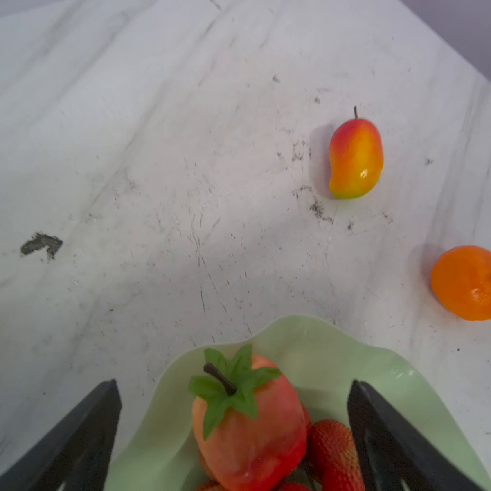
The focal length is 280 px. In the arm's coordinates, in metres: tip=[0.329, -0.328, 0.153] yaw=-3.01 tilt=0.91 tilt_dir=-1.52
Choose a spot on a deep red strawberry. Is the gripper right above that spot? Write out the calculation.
Deep red strawberry: at (336, 448)
Spot straight below the gripper: (226, 396)
Error right in the picture ≈ 0.069 m
Error up in the picture ≈ -0.028 m
Picture right, in the arm's axes = (cos(yaw), sin(yaw)) = (cos(-3.01), sin(-3.01)) = (-0.991, -0.131)
Picture up, in the arm's axes = (-sin(yaw), cos(yaw)) = (0.131, -0.991)
Move = error right × picture right + error up × picture up = 0.069 × (-0.991, -0.131) + (-0.028) × (0.131, -0.991) = (-0.072, 0.019) m
Goal = tip + move = (0.329, -0.328) + (-0.072, 0.019) = (0.257, -0.309) m
Distance to move = √((-0.072)² + 0.019²) = 0.074 m
Lined up (within 0.02 m)? 0.074 ≥ 0.02, so no
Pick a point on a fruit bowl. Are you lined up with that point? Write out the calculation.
Fruit bowl: at (318, 336)
Spot straight below the gripper: (226, 396)
Error right in the picture ≈ 0.061 m
Error up in the picture ≈ 0.030 m
Picture right, in the arm's axes = (cos(yaw), sin(yaw)) = (cos(-3.01), sin(-3.01)) = (-0.991, -0.131)
Picture up, in the arm's axes = (-sin(yaw), cos(yaw)) = (0.131, -0.991)
Move = error right × picture right + error up × picture up = 0.061 × (-0.991, -0.131) + 0.030 × (0.131, -0.991) = (-0.057, -0.038) m
Goal = tip + move = (0.329, -0.328) + (-0.057, -0.038) = (0.272, -0.366) m
Distance to move = √((-0.057)² + (-0.038)²) = 0.069 m
Lined up (within 0.02 m)? 0.069 ≥ 0.02, so no
